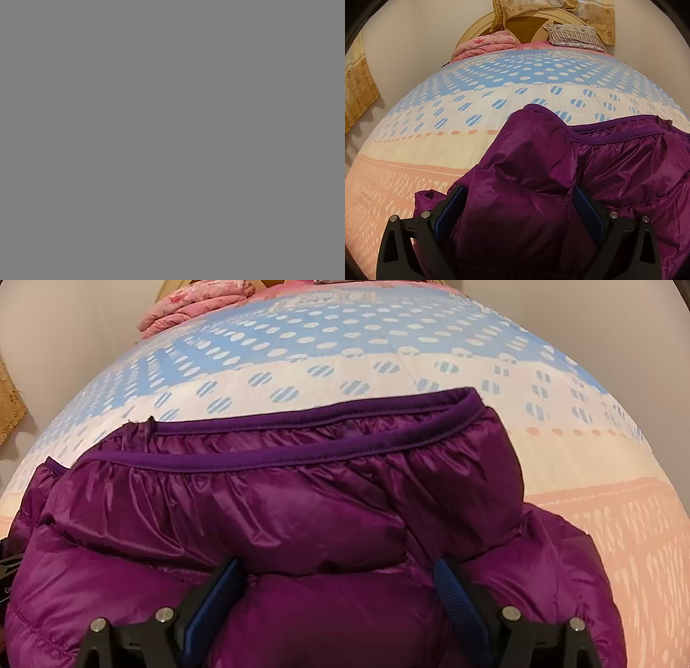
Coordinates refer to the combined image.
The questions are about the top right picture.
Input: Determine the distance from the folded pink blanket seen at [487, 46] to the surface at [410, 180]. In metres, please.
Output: 1.154 metres
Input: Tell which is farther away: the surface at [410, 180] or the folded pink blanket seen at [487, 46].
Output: the folded pink blanket seen at [487, 46]
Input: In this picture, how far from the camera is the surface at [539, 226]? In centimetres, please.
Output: 7.9 centimetres
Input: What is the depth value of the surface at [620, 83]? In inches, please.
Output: 11.6 inches
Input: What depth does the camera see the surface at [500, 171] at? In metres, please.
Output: 0.096 metres
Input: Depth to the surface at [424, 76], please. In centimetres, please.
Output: 138.7 centimetres
